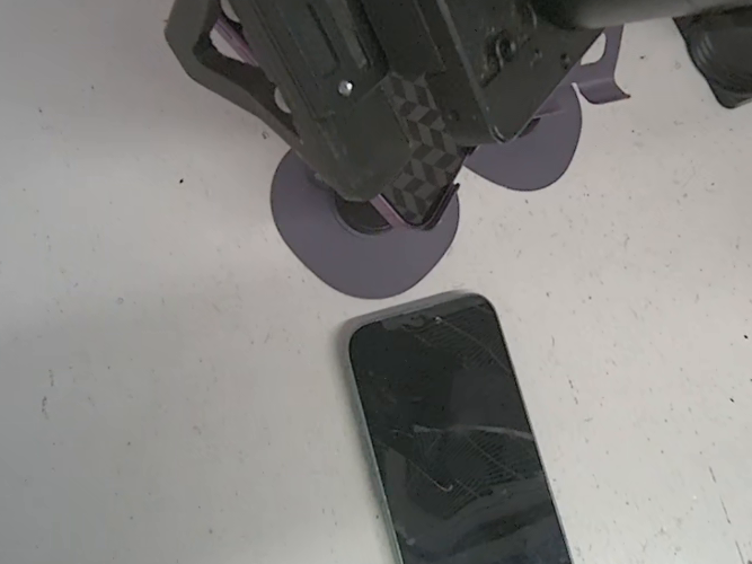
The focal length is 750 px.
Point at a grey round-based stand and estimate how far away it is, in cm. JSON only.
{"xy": [366, 253], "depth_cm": 34.3}
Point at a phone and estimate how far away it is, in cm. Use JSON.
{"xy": [479, 540], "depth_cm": 31.4}
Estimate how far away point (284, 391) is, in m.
0.311
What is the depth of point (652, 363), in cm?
37.4
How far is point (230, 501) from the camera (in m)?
0.290
